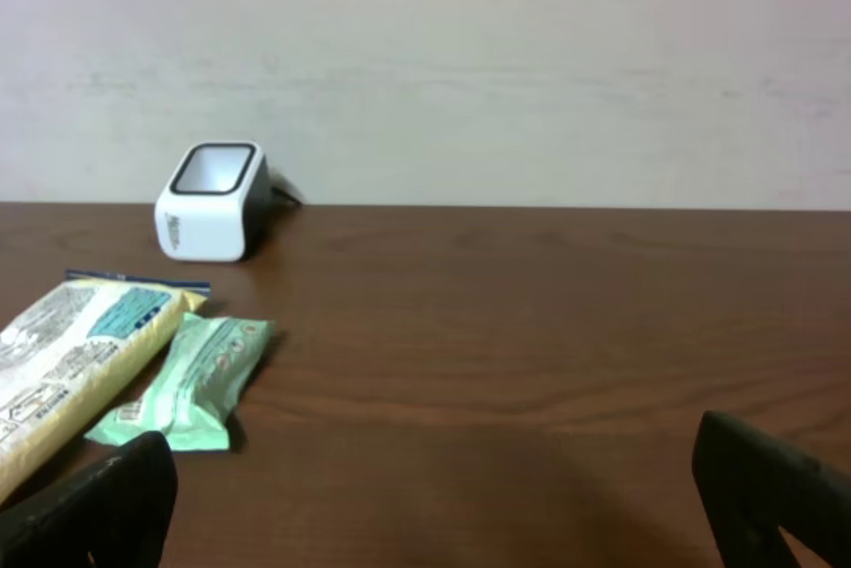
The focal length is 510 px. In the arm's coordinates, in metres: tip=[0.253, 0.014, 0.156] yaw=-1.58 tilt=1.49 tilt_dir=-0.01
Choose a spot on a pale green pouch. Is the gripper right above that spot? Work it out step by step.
Pale green pouch: at (185, 404)
Spot straight below the gripper: below the image
Gap right in the image ≈ -0.134 m
Gap up in the image ≈ 0.147 m
Image right, in the arm's axes = (cos(yaw), sin(yaw)) = (cos(-1.58), sin(-1.58)) = (-0.009, -1.000)
Image up, in the arm's axes = (-sin(yaw), cos(yaw)) = (1.000, -0.009)
Move = gap right × image right + gap up × image up = -0.134 × (-0.009, -1.000) + 0.147 × (1.000, -0.009) = (0.148, 0.133) m
Goal = tip + move = (0.253, 0.014) + (0.148, 0.133) = (0.401, 0.147) m
Distance to move = √(0.148² + 0.133²) = 0.199 m
Lined up (within 0.02 m)? 0.199 ≥ 0.02, so no
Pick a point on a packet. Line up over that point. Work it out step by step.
Packet: at (13, 392)
Spot straight below the gripper: below the image
Gap right in the image ≈ -0.237 m
Gap up in the image ≈ 0.155 m
Image right, in the arm's axes = (cos(yaw), sin(yaw)) = (cos(-1.58), sin(-1.58)) = (-0.009, -1.000)
Image up, in the arm's axes = (-sin(yaw), cos(yaw)) = (1.000, -0.009)
Move = gap right × image right + gap up × image up = -0.237 × (-0.009, -1.000) + 0.155 × (1.000, -0.009) = (0.157, 0.236) m
Goal = tip + move = (0.253, 0.014) + (0.157, 0.236) = (0.410, 0.250) m
Distance to move = √(0.157² + 0.236²) = 0.283 m
Already lined up (within 0.02 m)? 0.283 ≥ 0.02, so no
